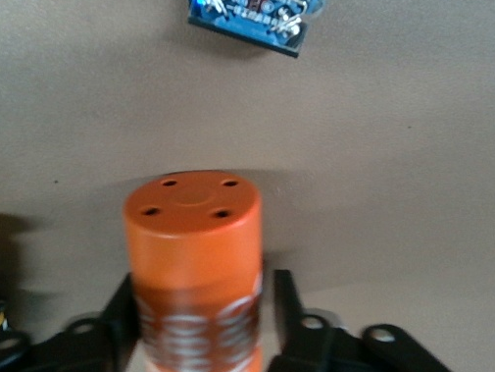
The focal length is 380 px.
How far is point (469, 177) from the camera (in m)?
0.153
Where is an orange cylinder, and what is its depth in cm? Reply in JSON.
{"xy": [193, 223], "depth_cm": 11.0}
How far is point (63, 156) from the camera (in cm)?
14.2
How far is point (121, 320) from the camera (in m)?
0.125
